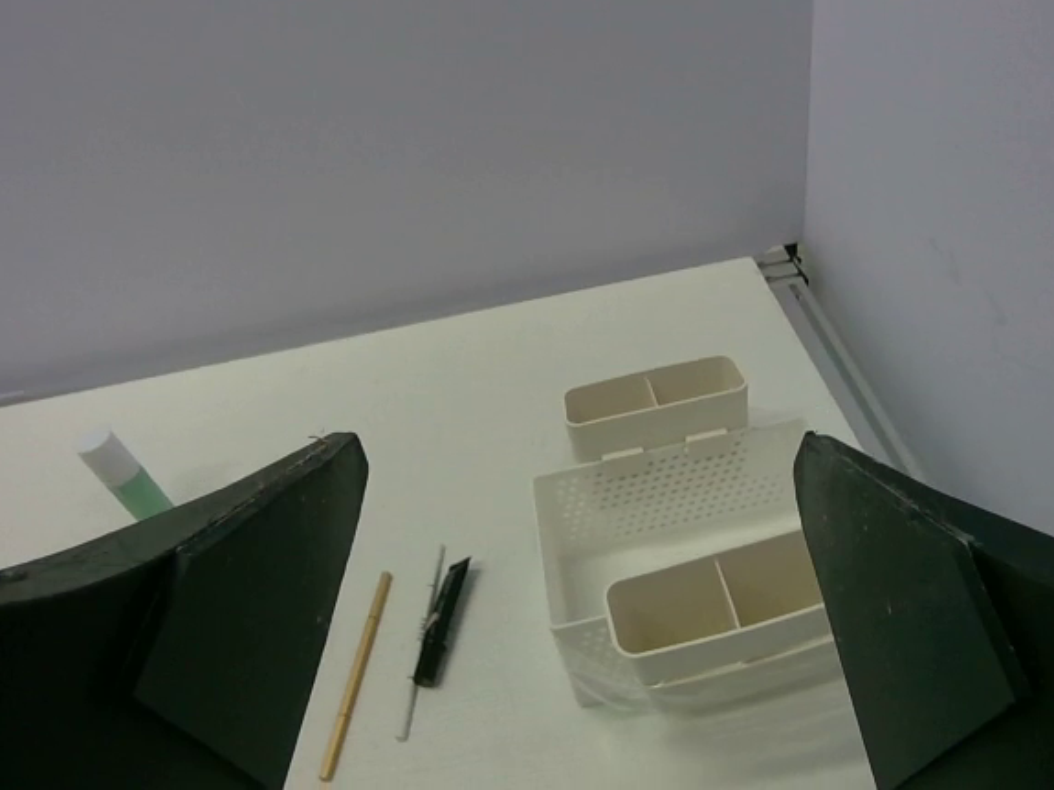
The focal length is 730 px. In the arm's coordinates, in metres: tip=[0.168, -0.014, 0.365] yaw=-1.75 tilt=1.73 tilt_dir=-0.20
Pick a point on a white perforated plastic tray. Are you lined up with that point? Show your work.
White perforated plastic tray: pixel (636, 497)
Where the gripper would land if it went straight down: below the picture
Gap right in the picture ≈ -0.007 m
Gap up in the picture ≈ 0.237 m
Picture right, in the arm's axes = (cos(yaw), sin(yaw)) = (cos(-1.75), sin(-1.75)) = (-0.178, -0.984)
Picture up, in the arm's axes = (-sin(yaw), cos(yaw)) = (0.984, -0.178)
Move = gap right · picture right + gap up · picture up = -0.007 · (-0.178, -0.984) + 0.237 · (0.984, -0.178) = (0.234, -0.035) m
Goal = tip + move = (0.168, -0.014) + (0.234, -0.035) = (0.402, -0.049) m
Distance to move = √(0.234² + (-0.035)²) = 0.237 m
Lined up (within 0.02 m)? 0.237 ≥ 0.02, so no
